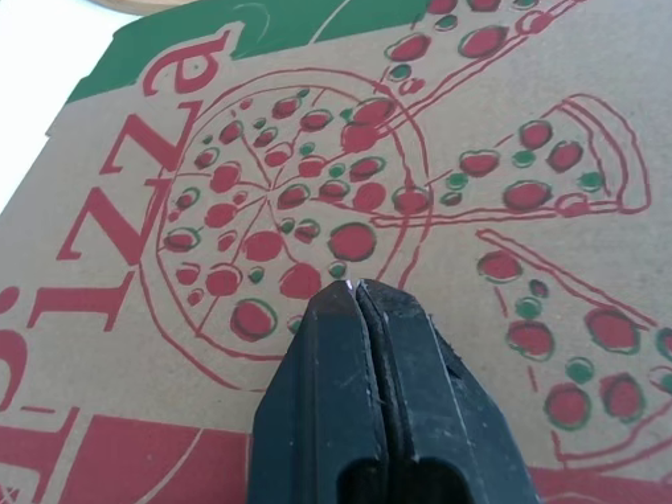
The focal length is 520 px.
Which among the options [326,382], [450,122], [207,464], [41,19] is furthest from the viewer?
[41,19]

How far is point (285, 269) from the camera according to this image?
0.398 ft

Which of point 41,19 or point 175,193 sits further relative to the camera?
point 41,19

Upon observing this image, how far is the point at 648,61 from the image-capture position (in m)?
0.118

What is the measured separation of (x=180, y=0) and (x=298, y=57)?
0.195 meters

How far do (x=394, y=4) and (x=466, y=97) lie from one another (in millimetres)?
43

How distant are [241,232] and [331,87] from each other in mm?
49

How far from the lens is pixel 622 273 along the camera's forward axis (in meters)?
0.096

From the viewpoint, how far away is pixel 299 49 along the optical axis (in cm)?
15.6

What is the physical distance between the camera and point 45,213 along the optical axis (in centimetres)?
16.1

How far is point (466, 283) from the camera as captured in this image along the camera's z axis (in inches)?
4.10

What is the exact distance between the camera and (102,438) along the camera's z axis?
0.359 feet

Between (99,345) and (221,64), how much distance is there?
0.097 metres

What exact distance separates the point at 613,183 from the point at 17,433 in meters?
0.141

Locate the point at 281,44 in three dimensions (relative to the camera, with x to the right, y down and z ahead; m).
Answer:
(-0.017, -0.064, 0.160)

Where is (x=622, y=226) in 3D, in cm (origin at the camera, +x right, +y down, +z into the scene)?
(5.4, -0.5, 10.1)

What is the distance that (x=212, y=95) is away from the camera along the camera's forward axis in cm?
16.4

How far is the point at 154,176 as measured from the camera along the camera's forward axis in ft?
0.512

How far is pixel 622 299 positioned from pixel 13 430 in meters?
0.131

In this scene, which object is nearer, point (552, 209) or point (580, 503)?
point (580, 503)

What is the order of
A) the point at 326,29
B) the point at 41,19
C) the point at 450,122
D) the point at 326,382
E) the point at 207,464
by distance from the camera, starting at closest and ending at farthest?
the point at 326,382, the point at 207,464, the point at 450,122, the point at 326,29, the point at 41,19

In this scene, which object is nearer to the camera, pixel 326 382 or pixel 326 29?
pixel 326 382

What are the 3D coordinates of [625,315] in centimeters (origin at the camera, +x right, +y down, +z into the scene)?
(5.0, 1.1, 9.2)
